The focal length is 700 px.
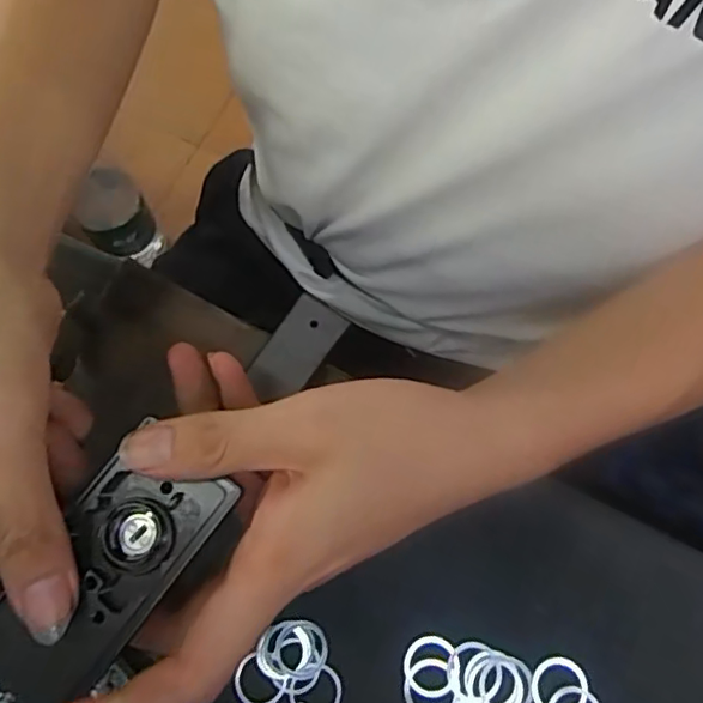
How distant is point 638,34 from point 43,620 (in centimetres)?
28.1

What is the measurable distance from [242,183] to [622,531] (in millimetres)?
391

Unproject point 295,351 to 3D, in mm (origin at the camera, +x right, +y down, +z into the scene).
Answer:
(-27, 0, 331)

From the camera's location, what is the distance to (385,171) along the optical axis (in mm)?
335

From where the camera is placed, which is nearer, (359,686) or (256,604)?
(256,604)

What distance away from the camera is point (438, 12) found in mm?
237

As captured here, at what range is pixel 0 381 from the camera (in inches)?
9.17

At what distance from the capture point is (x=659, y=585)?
331mm

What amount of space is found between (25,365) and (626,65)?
0.228m

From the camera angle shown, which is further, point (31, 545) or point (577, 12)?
point (31, 545)

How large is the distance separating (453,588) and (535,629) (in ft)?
0.137

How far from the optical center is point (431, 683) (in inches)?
12.87

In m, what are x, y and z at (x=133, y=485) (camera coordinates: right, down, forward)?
(-0.085, 0.052, 0.277)

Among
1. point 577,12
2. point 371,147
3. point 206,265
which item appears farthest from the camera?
point 206,265

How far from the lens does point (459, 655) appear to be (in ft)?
1.078

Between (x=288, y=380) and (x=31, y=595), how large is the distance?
13.4cm

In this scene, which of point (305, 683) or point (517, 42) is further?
point (305, 683)

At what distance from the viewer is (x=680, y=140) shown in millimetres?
250

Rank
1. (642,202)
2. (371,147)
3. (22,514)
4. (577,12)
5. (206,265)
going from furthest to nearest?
1. (206,265)
2. (371,147)
3. (642,202)
4. (22,514)
5. (577,12)

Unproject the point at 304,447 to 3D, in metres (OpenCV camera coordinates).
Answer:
(-0.016, 0.033, 0.245)

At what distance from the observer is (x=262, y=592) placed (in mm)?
237

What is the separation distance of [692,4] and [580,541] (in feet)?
0.777

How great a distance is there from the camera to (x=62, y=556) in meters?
0.255
